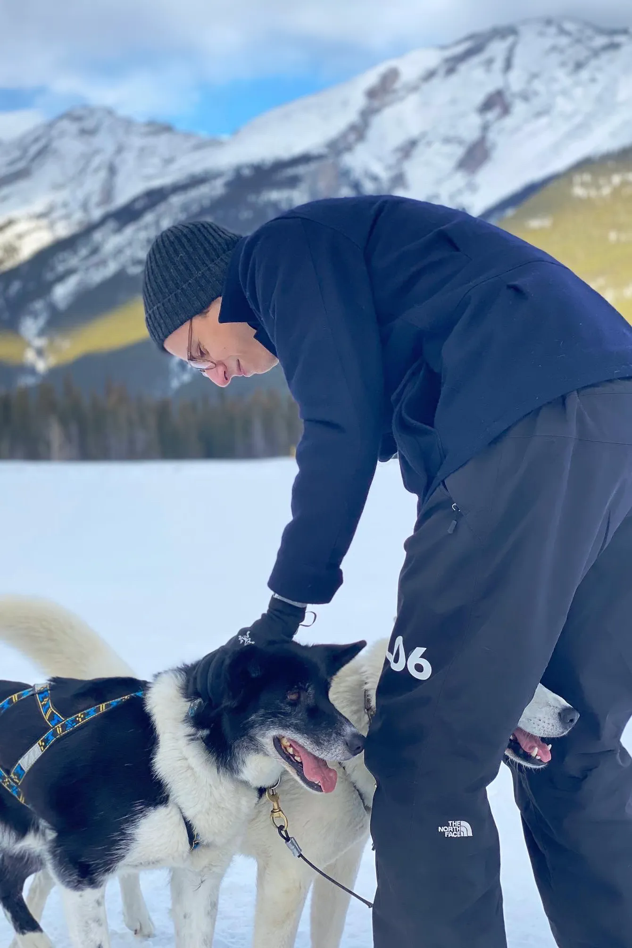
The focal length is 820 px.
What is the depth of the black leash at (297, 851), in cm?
152.4
